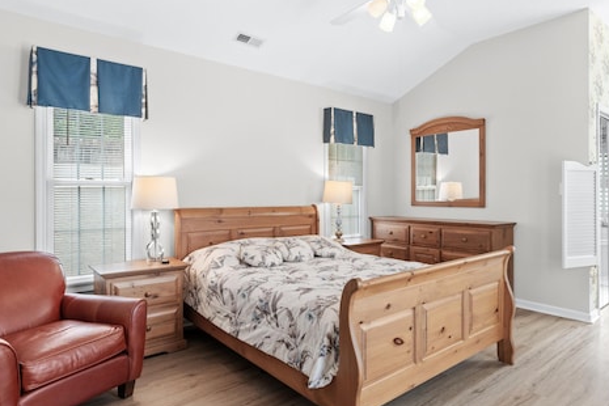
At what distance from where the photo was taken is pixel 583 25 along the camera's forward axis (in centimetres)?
400

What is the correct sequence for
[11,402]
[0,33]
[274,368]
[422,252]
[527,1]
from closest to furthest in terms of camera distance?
[11,402] → [274,368] → [0,33] → [527,1] → [422,252]

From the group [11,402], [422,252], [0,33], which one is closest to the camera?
[11,402]

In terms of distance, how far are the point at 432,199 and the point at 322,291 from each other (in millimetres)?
3430

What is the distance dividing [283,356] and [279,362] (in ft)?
0.40

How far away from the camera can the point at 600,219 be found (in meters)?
4.33

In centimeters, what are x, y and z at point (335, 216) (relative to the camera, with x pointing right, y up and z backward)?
(42, -18, -538)

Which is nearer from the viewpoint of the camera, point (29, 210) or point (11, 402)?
point (11, 402)

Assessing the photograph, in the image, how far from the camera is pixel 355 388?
2039 mm

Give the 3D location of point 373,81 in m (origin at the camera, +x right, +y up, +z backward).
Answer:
(0.94, 1.62, -5.47)

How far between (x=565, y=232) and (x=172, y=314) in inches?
149

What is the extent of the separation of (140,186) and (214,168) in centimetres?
89

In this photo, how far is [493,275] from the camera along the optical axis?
3.09 meters

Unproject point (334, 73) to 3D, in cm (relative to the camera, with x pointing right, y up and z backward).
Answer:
(38, 159, -507)

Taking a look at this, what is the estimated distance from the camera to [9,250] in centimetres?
332

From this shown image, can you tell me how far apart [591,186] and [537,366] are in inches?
82.0

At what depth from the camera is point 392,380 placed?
7.59 feet

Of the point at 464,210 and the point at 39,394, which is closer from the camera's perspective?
the point at 39,394

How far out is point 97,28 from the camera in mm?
3616

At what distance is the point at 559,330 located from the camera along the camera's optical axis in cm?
384

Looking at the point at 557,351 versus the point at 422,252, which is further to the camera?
the point at 422,252

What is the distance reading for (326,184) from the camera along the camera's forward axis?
4.96 m

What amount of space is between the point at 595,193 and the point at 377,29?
9.48ft
